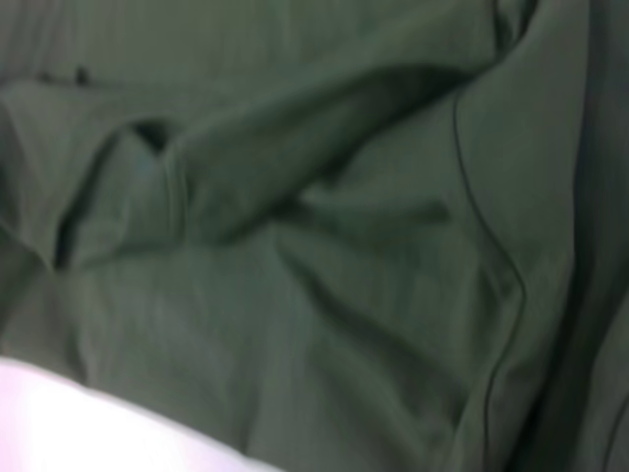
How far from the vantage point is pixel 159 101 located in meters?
0.356

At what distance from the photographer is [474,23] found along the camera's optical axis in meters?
0.257

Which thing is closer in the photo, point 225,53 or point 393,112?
point 393,112

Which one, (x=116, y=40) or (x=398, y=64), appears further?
(x=116, y=40)

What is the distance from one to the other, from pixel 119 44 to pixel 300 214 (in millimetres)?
182

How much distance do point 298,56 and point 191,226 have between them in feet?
0.363

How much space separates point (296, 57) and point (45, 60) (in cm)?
22.3

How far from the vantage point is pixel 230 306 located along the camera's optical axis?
325mm

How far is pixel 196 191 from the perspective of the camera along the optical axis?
324 millimetres

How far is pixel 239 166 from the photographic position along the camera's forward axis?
31.1 centimetres

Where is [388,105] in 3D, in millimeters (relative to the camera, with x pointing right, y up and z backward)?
(32, 63, -281)

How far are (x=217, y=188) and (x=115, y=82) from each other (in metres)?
0.125

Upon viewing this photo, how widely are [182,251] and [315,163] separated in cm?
10.4

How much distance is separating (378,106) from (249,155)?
0.237ft

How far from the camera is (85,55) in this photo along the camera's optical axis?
40.7 centimetres

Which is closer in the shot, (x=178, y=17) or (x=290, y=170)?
(x=290, y=170)

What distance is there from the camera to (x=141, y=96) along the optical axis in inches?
14.43

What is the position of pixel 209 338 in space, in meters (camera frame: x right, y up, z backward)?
(-0.060, -0.054, -0.323)

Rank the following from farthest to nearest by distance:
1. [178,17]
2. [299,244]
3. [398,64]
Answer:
[178,17] > [299,244] > [398,64]

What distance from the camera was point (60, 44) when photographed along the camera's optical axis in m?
0.423

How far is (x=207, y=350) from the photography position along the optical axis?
0.320 m

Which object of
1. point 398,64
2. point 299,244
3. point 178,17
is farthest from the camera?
point 178,17

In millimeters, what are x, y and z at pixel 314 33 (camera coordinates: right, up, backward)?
(-3, 104, -302)
